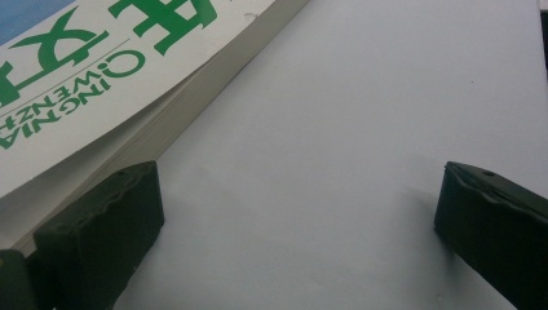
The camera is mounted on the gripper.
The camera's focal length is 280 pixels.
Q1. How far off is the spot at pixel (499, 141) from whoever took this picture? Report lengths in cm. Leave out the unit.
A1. 11.2

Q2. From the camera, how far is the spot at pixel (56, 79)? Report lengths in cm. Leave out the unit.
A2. 9.6

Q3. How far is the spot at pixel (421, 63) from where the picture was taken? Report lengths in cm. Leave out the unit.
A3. 12.9

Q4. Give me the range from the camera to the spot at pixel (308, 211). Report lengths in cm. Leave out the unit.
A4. 9.9

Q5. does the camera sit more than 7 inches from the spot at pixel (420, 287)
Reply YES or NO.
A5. NO

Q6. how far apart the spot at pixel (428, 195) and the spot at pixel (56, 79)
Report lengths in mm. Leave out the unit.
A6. 137

